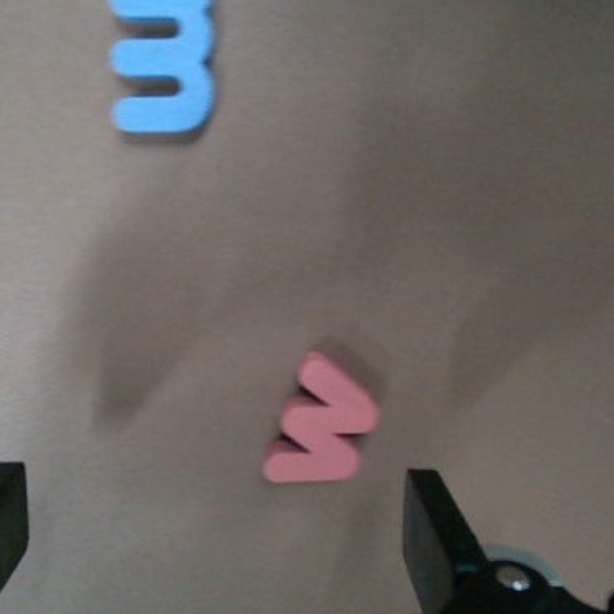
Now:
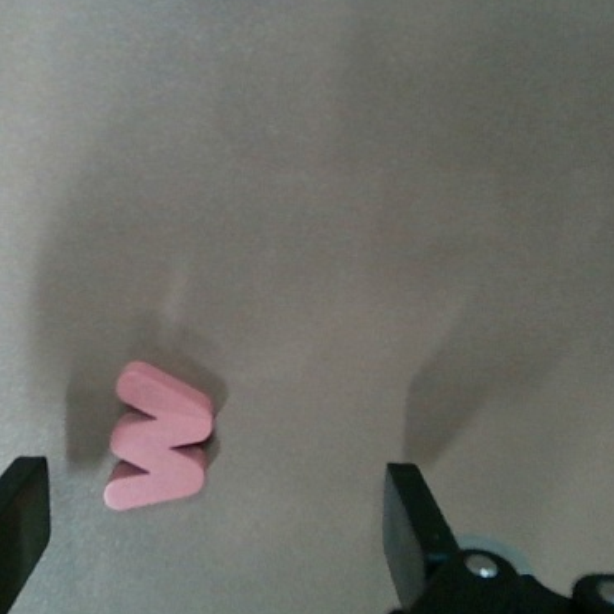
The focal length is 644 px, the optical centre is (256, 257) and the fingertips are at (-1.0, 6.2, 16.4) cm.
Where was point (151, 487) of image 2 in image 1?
[310, 466]
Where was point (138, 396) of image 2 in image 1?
[317, 383]
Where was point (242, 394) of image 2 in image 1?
[399, 398]
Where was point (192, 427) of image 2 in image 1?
[358, 419]
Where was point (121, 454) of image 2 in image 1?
[288, 431]
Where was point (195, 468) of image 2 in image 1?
[352, 455]
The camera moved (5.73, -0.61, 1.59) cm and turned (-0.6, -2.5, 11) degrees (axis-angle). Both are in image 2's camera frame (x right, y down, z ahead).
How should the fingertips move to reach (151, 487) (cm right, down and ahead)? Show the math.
In image 1: (310, 466)
Lens distortion: small
Corrected for the turn = (310, 466) rotated by (0.6, 2.5, -11) degrees = (376, 443)
Disparity in x = 376 - 151 = 225 px
Pixels from centre = 376 - 256 = 120 px
Depth = (focal length · move right - pixels from centre · move ahead) / disparity = (644 · 5.73 - 120 · 1.59) / 225 = (3690.12 - 190.8) / 225 = 3499.32 / 225 = 15.6 cm
Right of the camera = (x - centre x) · depth / focal length = (151 - 256) · 15.6 / 644 = -2.5 cm
Down from the camera = (y - centre y) · depth / focal length = (487 - 257) · 15.6 / 644 = 5.6 cm
From the fingertips = (right, down, depth) - fingertips = (-2.5, 5.6, 15.6) - (-1.0, 6.2, 16.4) = (-1.5, -0.6, -0.8) cm
Between the fingers? yes
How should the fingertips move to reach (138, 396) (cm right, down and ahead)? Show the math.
In image 1: (317, 383)
Lens distortion: small
Corrected for the turn = (317, 383) rotated by (0.6, 2.5, -11) degrees = (368, 360)
Disparity in x = 368 - 138 = 230 px
Pixels from centre = 368 - 256 = 112 px
Depth = (focal length · move right - pixels from centre · move ahead) / disparity = (644 · 5.73 - 112 · 1.59) / 230 = (3690.12 - 178.08) / 230 = 3512.04 / 230 = 15.3 cm
Right of the camera = (x - centre x) · depth / focal length = (138 - 256) · 15.3 / 644 = -2.8 cm
Down from the camera = (y - centre y) · depth / focal length = (396 - 257) · 15.3 / 644 = 3.3 cm
From the fingertips = (right, down, depth) - fingertips = (-2.8, 3.3, 15.3) - (-1.0, 6.2, 16.4) = (-1.8, -2.9, -1.1) cm
Between the fingers? no
